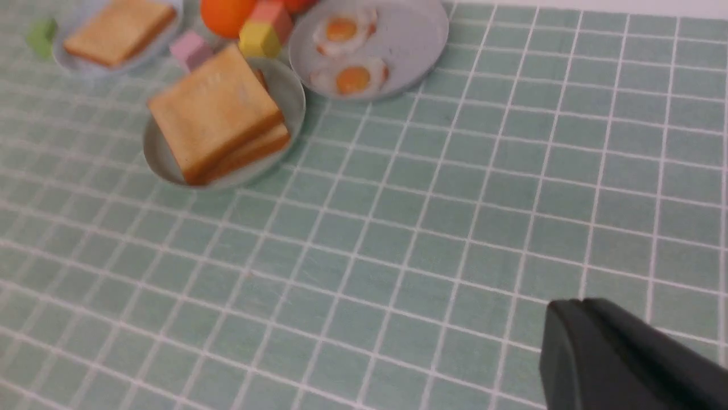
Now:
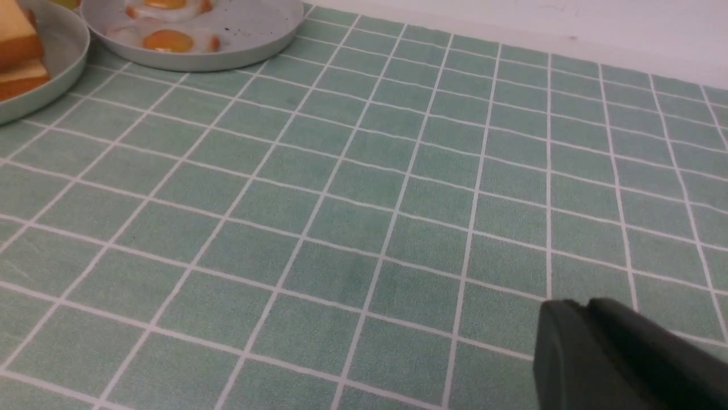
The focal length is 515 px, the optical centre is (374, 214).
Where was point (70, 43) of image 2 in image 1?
[289, 93]
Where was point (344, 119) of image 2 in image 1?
[489, 129]
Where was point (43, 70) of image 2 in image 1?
[285, 130]
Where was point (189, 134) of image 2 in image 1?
[382, 161]
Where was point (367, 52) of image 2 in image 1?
[504, 50]
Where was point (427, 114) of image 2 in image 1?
[558, 112]
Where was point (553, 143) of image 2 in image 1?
[669, 129]
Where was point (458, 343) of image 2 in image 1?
hidden
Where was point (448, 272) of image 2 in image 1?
[572, 261]
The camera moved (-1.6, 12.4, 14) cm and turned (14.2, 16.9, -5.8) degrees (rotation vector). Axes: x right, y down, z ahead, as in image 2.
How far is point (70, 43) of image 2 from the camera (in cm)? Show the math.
Same point in image 1: (289, 93)
Lens distortion: small
With the camera's turn undone = (289, 93) rotated by (-14.2, -16.9, 5.8) degrees = (132, 202)
Parallax in y = 202 − 43 = 159 px
Pixels from centre = 202 − 214 = -12 px
Depth = (focal length × move down − pixels from centre × move ahead) / parallax = (515 × 12.4 − (-12) × 14) / 159 = (6386 − (-168)) / 159 = 6554 / 159 = 41.2 cm
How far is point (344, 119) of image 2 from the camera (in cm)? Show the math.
Same point in image 1: (489, 129)
Lens distortion: small
With the camera's turn undone = (489, 129) rotated by (-14.2, -16.9, 5.8) degrees = (336, 263)
Parallax in y = 263 − 119 = 144 px
Pixels from centre = 263 − 214 = 49 px
Depth = (focal length × move down − pixels from centre × move ahead) / parallax = (515 × 12.4 − 49 × 14) / 144 = (6386 − 686) / 144 = 5700 / 144 = 39.6 cm
